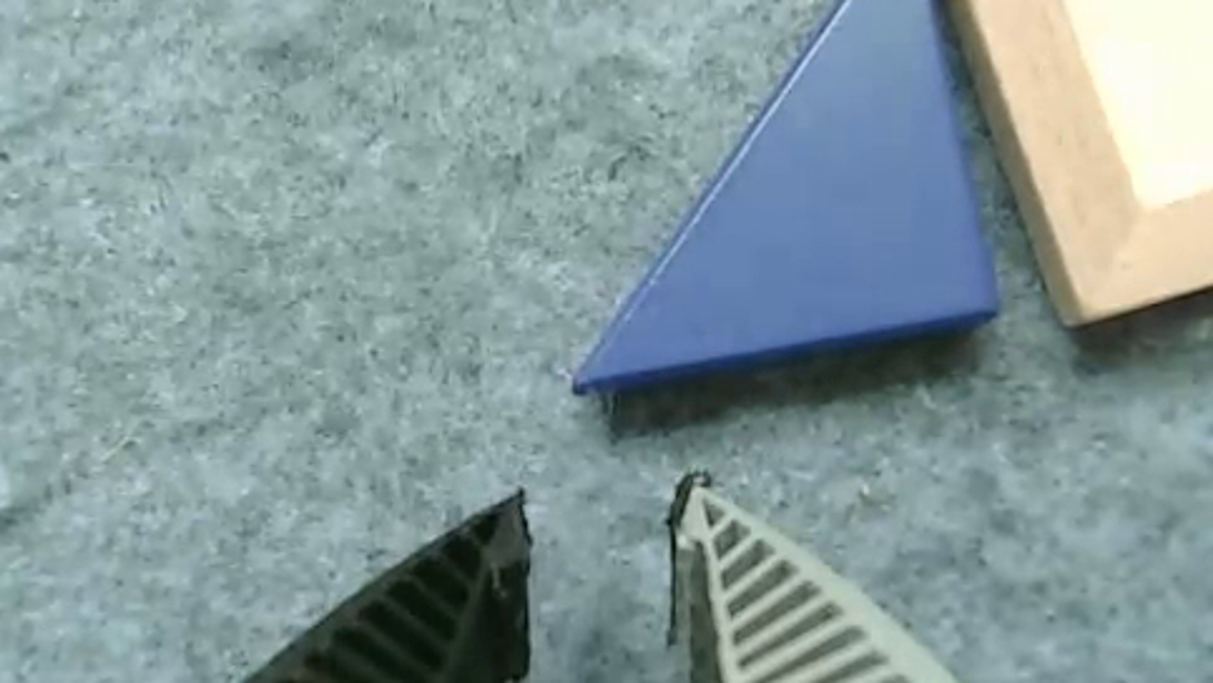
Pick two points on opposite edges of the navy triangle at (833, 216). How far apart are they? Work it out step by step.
Physical size: about 3.2 cm
Edge pixels: (738, 149), (980, 320)
Size in the image = sqrt((980 - 738)^2 + (320 - 149)^2) = 296 px
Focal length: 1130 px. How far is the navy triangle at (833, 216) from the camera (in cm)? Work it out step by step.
Depth = focal length * physical size / size in the image = 1130 * 3.2 / 296 = 12.2 cm
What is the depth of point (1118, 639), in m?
0.13
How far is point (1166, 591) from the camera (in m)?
0.13
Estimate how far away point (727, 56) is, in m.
0.14
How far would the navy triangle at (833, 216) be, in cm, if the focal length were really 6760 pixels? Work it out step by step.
Depth = focal length * physical size / size in the image = 6760 * 3.2 / 296 = 73.1 cm
